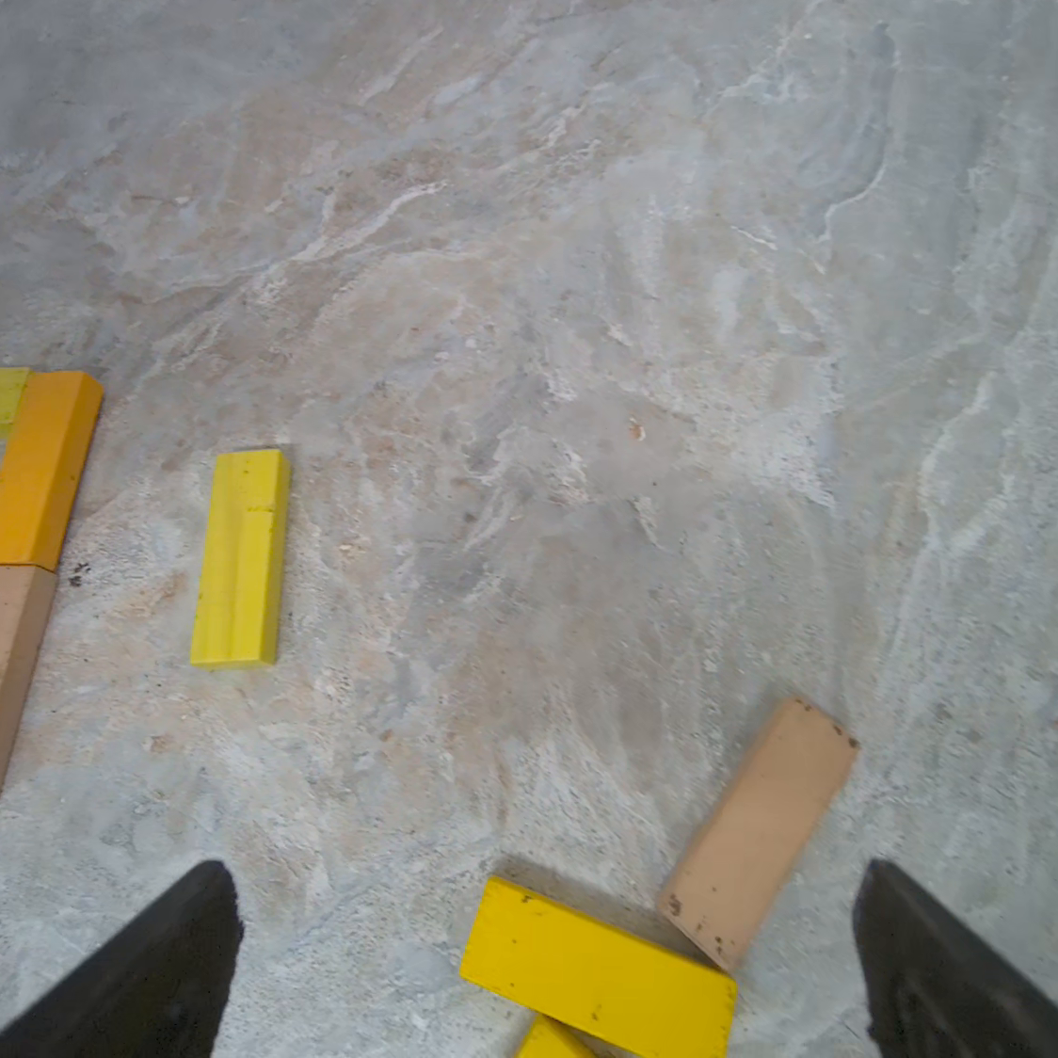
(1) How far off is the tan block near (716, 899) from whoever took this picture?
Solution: 8.8 inches.
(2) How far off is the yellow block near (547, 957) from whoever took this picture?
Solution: 8.7 inches.
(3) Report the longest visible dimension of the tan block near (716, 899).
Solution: 3.5 inches.
